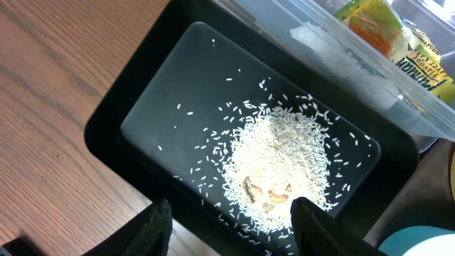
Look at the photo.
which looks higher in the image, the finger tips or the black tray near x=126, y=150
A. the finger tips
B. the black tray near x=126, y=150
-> B
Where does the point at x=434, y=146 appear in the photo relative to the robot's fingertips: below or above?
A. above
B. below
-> A
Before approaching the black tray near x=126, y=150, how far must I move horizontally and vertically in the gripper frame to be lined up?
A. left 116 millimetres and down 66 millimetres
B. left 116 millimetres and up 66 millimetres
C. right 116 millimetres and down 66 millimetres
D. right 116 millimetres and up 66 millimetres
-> A
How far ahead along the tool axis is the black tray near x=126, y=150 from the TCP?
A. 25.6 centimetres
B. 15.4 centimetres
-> B
